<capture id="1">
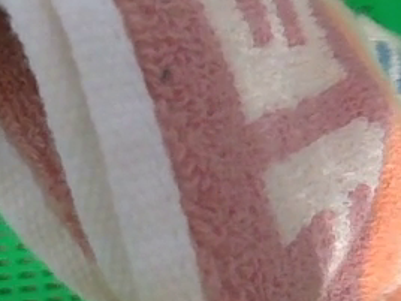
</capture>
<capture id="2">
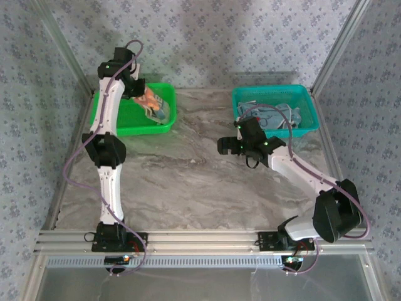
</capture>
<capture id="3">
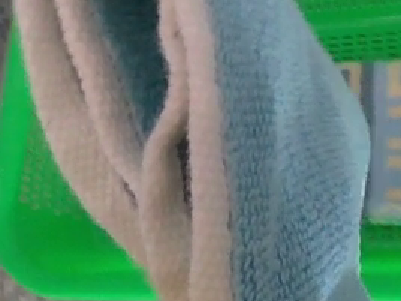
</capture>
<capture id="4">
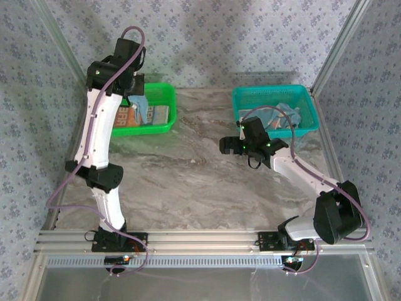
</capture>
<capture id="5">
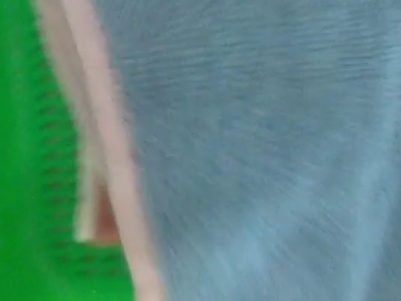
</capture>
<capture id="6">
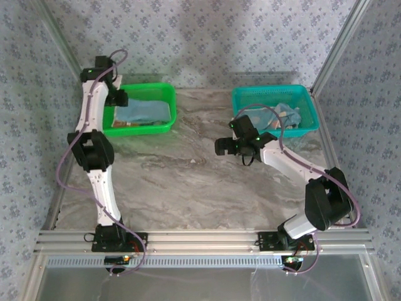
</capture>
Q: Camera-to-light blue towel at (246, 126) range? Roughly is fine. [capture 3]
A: about 71mm
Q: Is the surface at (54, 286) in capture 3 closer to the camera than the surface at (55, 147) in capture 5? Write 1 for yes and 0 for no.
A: 0
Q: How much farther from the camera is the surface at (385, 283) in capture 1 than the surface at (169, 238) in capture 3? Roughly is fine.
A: 44mm
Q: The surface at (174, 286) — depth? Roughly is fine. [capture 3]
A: about 74mm
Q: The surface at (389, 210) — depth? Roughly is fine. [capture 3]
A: about 396mm
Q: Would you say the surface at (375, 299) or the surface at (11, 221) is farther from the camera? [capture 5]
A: the surface at (11, 221)
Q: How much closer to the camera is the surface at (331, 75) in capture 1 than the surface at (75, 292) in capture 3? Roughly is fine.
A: 294mm
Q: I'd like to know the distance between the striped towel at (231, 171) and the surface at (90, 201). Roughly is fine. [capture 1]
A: about 17mm
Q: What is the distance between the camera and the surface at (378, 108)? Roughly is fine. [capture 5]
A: about 188mm
